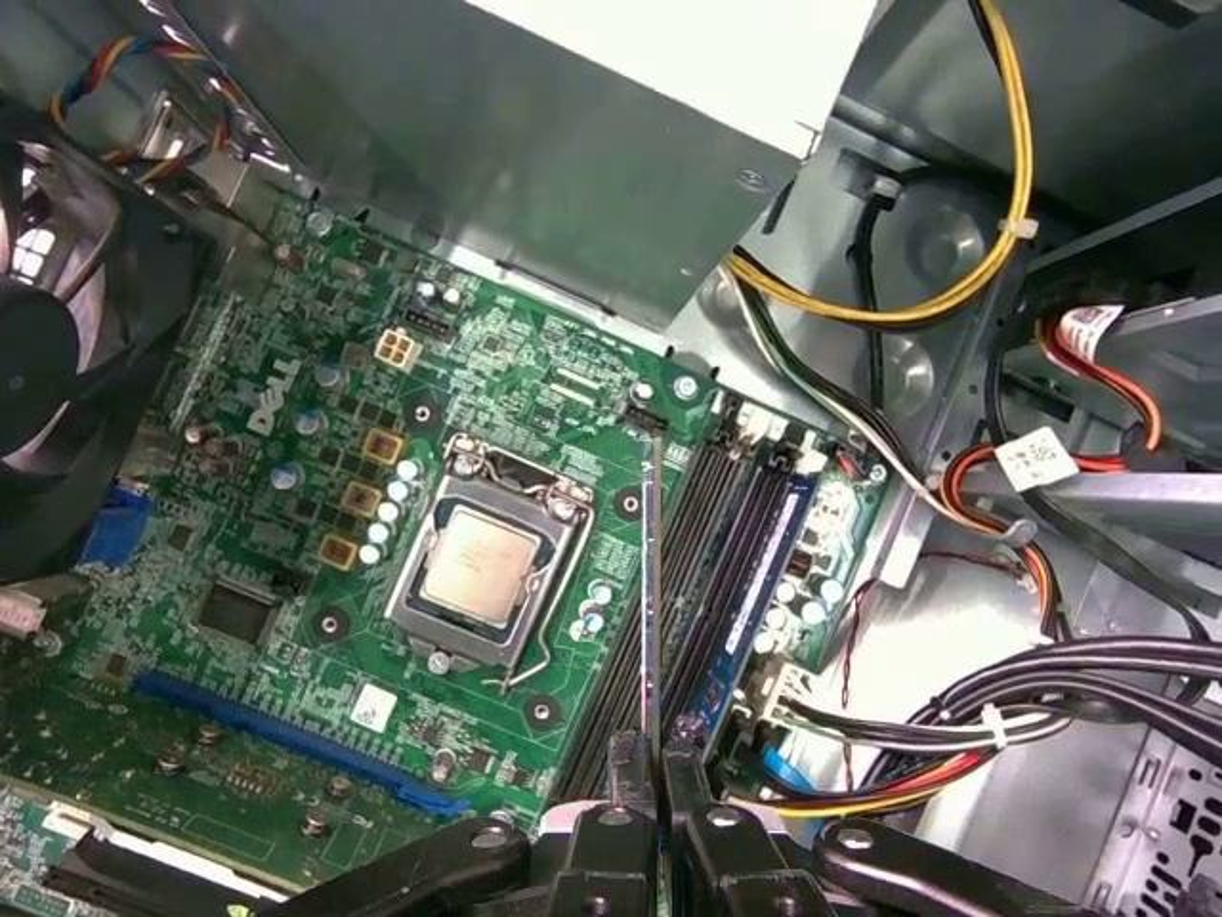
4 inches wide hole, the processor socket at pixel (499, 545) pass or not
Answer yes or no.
yes
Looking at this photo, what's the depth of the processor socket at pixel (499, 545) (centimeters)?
approximately 24.6 centimeters
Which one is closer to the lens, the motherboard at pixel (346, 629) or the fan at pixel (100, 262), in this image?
the fan
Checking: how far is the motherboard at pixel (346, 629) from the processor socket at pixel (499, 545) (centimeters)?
approximately 5.7 centimeters
